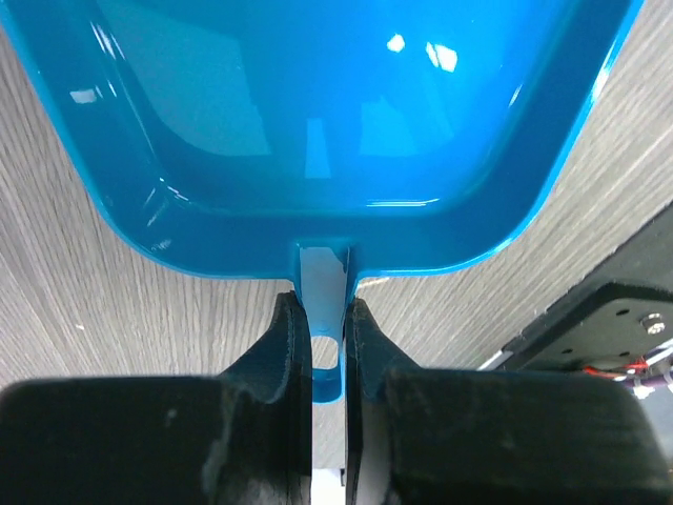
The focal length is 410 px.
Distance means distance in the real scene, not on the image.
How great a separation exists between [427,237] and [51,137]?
0.108 metres

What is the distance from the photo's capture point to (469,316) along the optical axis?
203 millimetres

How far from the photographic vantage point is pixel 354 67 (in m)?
0.102

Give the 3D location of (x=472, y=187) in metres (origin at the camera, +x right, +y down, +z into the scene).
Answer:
(0.042, -0.021, 0.127)

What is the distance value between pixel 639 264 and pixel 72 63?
21.6 centimetres

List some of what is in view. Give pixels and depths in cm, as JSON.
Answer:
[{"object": "blue dustpan", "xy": [315, 116], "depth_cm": 11.1}]

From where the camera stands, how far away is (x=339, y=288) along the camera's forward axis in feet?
0.415

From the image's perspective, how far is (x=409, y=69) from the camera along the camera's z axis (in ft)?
0.339

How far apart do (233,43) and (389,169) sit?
0.178 ft

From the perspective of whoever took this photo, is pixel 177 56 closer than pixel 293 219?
Yes

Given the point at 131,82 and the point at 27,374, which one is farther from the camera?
the point at 27,374

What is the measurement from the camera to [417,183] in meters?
0.127

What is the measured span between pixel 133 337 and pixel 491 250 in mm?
162

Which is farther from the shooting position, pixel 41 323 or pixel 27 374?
pixel 27 374

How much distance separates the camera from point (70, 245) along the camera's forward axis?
14.1 centimetres

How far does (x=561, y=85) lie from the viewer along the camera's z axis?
9.6cm

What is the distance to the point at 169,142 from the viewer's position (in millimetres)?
113

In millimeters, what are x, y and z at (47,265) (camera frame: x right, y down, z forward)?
(-104, 4, 147)
